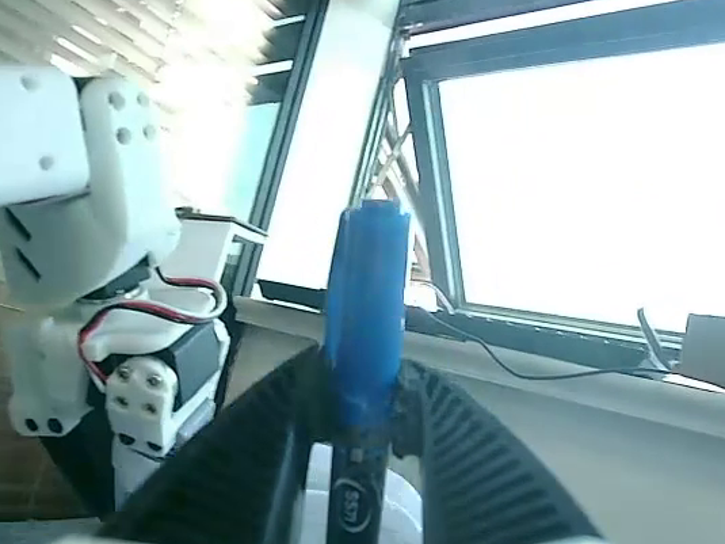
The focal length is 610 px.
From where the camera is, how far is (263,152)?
0.86m

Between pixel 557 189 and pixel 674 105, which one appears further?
pixel 557 189

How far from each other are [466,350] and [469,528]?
0.47 metres

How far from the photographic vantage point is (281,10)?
0.85 metres

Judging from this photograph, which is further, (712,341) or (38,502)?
(38,502)

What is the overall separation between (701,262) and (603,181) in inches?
6.68

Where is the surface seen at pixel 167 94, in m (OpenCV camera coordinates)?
(-0.238, -0.218, 0.759)

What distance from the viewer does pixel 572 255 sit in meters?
0.92

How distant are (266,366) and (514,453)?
66.8 cm

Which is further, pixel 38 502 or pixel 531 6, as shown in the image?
pixel 531 6

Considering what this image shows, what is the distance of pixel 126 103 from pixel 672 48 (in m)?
0.75

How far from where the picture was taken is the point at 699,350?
1.504 ft

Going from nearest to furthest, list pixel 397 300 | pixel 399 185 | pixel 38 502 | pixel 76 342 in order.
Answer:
pixel 397 300
pixel 76 342
pixel 38 502
pixel 399 185

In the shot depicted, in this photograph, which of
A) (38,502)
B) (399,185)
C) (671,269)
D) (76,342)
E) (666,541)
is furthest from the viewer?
(399,185)

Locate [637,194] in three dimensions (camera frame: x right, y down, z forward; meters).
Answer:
(0.381, -0.107, 0.825)

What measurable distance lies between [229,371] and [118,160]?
2.007ft

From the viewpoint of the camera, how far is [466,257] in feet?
3.47

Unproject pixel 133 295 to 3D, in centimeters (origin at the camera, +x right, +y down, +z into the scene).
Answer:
(-8.7, 0.9, 24.0)

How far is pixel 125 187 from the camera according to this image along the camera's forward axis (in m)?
0.20

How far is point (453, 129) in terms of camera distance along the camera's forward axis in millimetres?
1001

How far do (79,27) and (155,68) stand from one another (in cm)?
9.2

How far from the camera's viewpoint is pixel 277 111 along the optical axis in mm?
866

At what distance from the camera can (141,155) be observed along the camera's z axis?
20.1cm
